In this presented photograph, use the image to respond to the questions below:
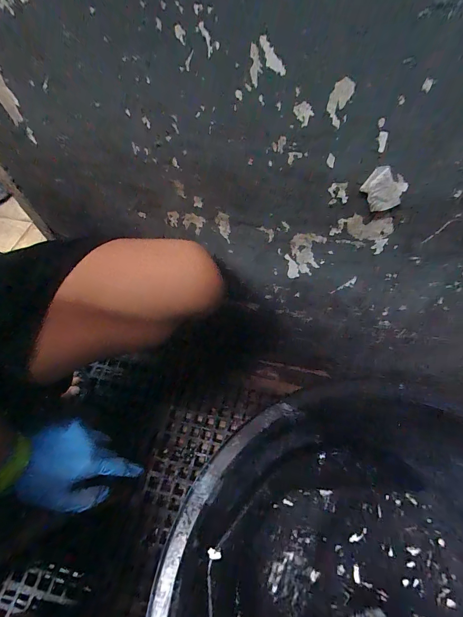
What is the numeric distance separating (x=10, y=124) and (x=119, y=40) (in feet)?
0.54

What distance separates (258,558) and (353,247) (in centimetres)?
51.0

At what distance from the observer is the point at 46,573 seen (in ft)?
1.67

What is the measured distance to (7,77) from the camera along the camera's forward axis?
0.28m

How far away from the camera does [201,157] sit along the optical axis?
30.8cm

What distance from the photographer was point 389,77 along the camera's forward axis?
0.21 meters

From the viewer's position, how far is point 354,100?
232 millimetres

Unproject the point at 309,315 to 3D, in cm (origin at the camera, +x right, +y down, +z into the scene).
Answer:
(13.1, 1.1, 50.9)

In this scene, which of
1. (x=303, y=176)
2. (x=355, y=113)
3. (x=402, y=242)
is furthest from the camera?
(x=402, y=242)

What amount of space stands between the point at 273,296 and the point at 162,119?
0.29 metres

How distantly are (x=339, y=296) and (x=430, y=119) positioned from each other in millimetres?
247

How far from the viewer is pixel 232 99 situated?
256 mm

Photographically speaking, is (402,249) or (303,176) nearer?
(303,176)

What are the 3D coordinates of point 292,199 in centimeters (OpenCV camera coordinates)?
(6.5, -11.6, 32.4)

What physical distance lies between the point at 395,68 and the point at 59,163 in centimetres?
34.0

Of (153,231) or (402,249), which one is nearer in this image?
(402,249)

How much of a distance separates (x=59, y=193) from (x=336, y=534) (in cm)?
65.9

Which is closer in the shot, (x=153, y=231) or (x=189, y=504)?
(x=189, y=504)

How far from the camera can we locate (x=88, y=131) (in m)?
0.31

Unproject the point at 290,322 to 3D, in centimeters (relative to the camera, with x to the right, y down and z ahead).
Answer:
(10.4, 2.5, 54.1)

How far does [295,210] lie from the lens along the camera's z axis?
336mm

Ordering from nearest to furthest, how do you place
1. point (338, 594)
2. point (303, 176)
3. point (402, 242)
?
1. point (303, 176)
2. point (402, 242)
3. point (338, 594)

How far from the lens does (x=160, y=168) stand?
328 millimetres
